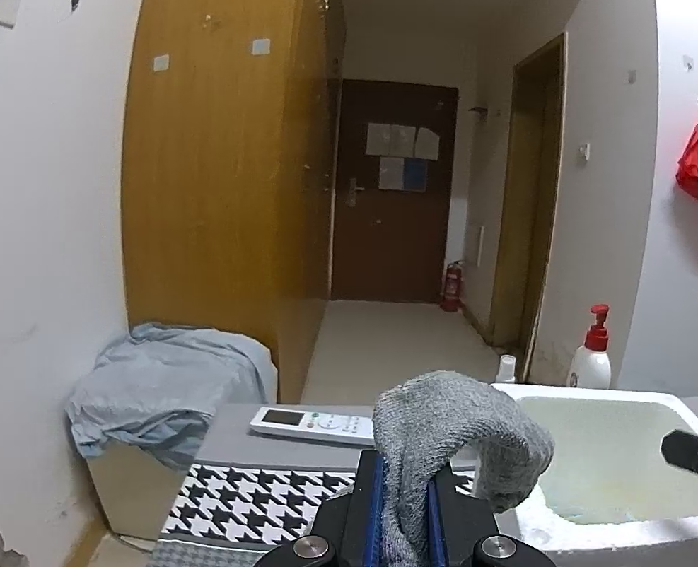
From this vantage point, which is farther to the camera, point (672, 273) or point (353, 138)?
point (353, 138)

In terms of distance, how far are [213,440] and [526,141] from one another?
2.755 metres

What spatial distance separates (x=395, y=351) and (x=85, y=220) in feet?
7.099

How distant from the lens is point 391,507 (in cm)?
9.8

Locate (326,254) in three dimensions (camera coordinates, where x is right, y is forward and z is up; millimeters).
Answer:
(-190, 3642, 240)

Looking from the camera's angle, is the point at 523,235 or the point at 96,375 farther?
the point at 523,235

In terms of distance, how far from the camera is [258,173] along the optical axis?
1.379 metres

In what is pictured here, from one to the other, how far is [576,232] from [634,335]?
25.00 inches

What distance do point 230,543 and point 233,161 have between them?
124.5 cm

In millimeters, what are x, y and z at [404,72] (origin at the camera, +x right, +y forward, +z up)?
(444, 3645, 1951)

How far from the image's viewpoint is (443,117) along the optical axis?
3720 mm

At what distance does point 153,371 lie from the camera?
1.224 meters

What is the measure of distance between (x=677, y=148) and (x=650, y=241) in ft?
1.255

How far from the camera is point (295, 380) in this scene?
6.493 feet

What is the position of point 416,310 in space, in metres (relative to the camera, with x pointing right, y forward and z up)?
(0.605, 3.860, -0.235)

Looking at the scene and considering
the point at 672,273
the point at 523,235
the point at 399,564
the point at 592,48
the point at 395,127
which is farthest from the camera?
the point at 395,127

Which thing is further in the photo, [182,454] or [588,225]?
[588,225]

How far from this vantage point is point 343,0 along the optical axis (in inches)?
115.81

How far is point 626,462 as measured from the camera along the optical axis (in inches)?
11.25

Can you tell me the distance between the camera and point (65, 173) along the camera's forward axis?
104.8cm

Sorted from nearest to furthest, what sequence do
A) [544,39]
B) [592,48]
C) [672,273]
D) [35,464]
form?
[35,464] → [672,273] → [592,48] → [544,39]

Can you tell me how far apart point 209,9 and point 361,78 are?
2647 mm

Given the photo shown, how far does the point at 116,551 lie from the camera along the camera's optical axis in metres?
1.059
